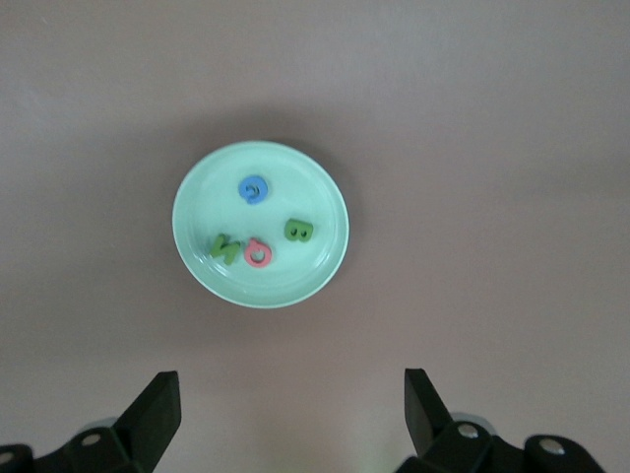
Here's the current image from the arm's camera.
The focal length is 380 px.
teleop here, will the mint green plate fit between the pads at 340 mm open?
yes
